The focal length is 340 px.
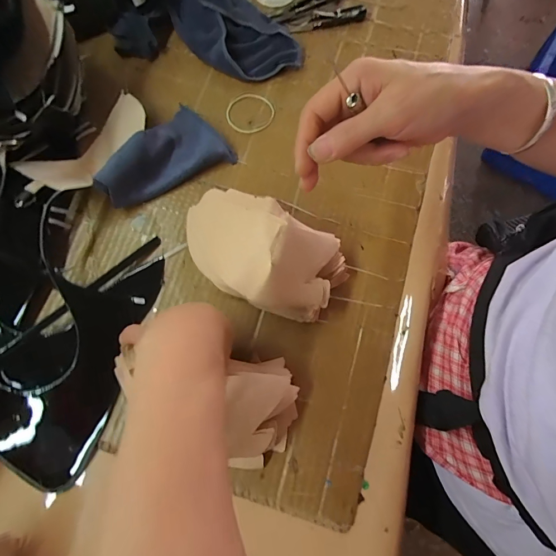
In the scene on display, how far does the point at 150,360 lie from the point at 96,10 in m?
0.493

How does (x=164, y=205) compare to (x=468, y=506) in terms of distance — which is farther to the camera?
(x=164, y=205)

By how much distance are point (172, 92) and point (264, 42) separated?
0.133 meters

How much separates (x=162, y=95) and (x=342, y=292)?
32.1 cm

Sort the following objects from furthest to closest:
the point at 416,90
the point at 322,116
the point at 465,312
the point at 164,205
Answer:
the point at 164,205
the point at 465,312
the point at 322,116
the point at 416,90

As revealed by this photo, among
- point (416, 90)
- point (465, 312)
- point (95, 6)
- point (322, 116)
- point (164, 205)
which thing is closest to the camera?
point (416, 90)

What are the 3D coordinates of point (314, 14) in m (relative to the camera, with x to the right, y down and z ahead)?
(0.046, -0.340, 0.442)

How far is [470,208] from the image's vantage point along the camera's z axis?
4.018 ft

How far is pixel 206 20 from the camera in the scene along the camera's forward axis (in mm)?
421

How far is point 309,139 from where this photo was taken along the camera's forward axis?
0.810 feet

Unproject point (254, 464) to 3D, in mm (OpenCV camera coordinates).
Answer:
(-22, 172, 316)

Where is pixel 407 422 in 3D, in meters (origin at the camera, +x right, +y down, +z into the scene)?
(0.119, 0.134, 0.317)

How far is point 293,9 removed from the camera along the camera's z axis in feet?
1.456

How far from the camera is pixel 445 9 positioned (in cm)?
44.1

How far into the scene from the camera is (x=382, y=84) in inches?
8.84

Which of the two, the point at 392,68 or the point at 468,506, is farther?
the point at 468,506

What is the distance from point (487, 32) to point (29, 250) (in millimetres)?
1895

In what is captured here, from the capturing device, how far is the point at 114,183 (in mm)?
361

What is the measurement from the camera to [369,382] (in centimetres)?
33.3

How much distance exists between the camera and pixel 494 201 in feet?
3.935

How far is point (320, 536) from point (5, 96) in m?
0.543

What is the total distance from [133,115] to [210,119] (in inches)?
3.40

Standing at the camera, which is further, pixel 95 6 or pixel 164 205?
pixel 95 6
